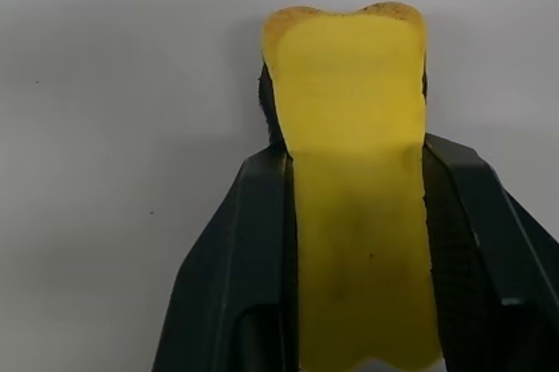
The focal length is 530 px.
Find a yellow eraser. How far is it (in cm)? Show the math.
Pixel: (362, 193)
Endpoints: (343, 14), (359, 363)
Apparent span = sqrt((359 - 343)^2 + (363 - 14)^2) = 349 px
Actual span: about 5.9 cm
Distance = focal length * actual span / apparent span = 530 * 5.9 / 349 = 9.0 cm
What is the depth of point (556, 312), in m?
0.062
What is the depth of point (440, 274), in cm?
8.1
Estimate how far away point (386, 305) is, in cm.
8.5
